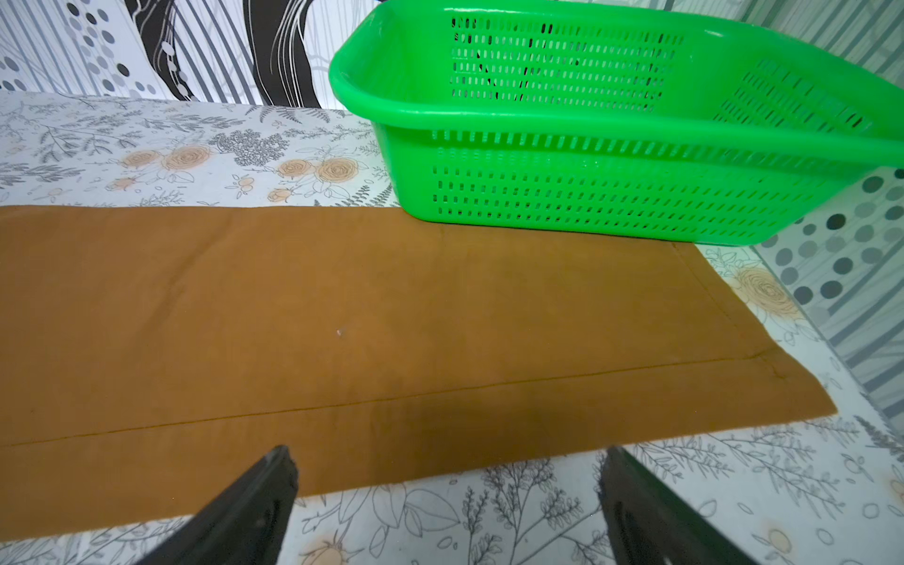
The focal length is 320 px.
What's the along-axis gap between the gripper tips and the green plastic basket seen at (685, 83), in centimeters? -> about 34 centimeters
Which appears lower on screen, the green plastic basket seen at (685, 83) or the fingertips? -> the fingertips
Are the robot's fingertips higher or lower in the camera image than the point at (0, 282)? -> lower
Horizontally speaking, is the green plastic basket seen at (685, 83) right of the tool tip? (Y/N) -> Y
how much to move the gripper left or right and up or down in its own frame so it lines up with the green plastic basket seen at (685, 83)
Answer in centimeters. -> right 26 centimeters / up 11 centimeters
